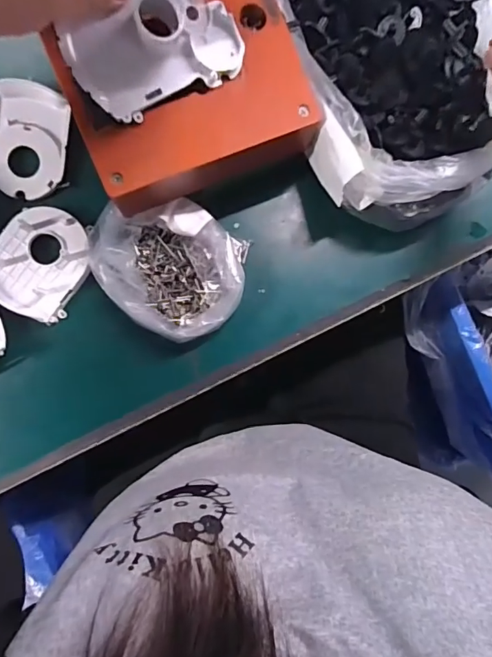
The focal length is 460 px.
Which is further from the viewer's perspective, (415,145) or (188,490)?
(415,145)

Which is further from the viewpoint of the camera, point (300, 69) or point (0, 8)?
point (300, 69)

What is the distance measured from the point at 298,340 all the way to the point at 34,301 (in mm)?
206

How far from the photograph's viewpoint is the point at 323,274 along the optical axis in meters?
0.388

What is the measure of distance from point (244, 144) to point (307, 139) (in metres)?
0.059

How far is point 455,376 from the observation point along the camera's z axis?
0.584 metres

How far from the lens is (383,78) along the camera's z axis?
33.6cm

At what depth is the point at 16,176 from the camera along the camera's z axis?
36.9 centimetres

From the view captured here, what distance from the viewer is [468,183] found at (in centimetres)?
33.0

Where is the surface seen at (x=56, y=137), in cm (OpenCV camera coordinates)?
(-14.1, -14.1, 37.0)

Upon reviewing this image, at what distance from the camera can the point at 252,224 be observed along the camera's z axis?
0.385 metres

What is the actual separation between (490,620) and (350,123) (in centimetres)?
30.6

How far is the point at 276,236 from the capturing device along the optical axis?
1.271ft

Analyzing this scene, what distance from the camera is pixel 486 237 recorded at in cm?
39.0

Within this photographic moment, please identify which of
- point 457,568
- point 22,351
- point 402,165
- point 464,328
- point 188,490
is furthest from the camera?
point 464,328

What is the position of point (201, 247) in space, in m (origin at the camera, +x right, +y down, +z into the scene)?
(-0.033, -0.060, 0.360)

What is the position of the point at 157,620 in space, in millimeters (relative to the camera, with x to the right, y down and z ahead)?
(-41, 136, 201)

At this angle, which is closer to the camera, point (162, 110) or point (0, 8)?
point (0, 8)

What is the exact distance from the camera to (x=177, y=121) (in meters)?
0.316

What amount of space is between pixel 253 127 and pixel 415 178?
4.57 inches

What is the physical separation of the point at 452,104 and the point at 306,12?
123 millimetres

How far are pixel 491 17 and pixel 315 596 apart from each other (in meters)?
0.398

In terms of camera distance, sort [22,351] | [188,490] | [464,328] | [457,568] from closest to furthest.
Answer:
[457,568] < [188,490] < [22,351] < [464,328]
